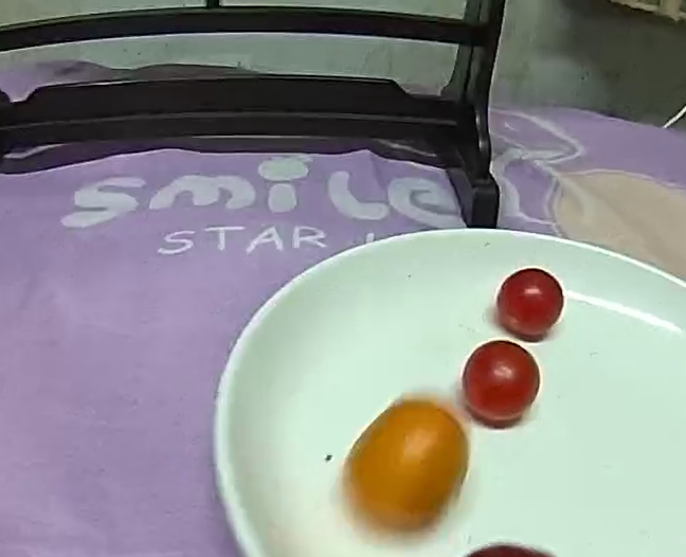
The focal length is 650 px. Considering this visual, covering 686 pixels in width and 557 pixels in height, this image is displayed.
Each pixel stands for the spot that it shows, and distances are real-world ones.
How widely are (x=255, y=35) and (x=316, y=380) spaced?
0.86m

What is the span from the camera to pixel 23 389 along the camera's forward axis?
0.789 ft

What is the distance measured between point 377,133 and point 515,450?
0.25m

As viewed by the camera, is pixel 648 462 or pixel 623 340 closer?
pixel 648 462

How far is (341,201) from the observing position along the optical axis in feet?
1.24

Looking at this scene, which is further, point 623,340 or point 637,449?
point 623,340

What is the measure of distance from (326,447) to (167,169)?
9.71 inches

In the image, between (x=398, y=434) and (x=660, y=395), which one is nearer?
(x=398, y=434)

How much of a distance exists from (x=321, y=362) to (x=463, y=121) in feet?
0.73

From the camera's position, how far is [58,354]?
25.8 centimetres

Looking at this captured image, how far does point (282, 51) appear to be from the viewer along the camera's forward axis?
3.257ft

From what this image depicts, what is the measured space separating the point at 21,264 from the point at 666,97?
1.09 meters

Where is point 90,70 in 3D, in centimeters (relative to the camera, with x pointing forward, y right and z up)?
(53.3, -22.6, 19.2)

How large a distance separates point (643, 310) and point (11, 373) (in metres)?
0.29

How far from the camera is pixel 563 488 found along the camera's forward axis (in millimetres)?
218

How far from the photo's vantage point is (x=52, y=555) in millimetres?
182

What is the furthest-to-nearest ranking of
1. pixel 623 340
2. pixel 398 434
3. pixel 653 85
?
1. pixel 653 85
2. pixel 623 340
3. pixel 398 434

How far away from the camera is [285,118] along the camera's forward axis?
416 mm

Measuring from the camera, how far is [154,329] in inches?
10.84

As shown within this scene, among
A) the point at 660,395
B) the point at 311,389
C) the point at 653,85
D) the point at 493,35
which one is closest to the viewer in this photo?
the point at 311,389

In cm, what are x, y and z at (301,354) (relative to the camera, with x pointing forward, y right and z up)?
(24.6, -1.6, -2.8)

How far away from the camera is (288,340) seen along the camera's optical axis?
245 millimetres

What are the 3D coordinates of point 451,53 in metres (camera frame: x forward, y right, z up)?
(1.015, 0.166, 0.373)
